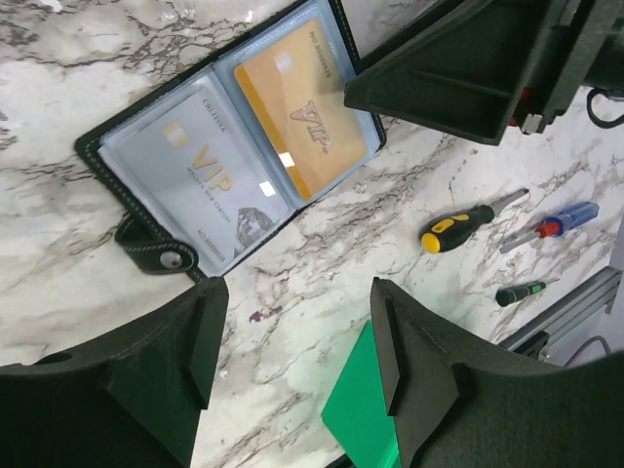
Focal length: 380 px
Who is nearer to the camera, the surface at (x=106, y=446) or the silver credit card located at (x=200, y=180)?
The surface at (x=106, y=446).
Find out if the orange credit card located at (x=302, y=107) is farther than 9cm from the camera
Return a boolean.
True
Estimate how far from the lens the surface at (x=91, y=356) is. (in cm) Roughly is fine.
7cm.
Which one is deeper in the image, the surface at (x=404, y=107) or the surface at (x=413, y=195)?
The surface at (x=413, y=195).
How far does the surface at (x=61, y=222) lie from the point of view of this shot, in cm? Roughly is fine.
18cm.
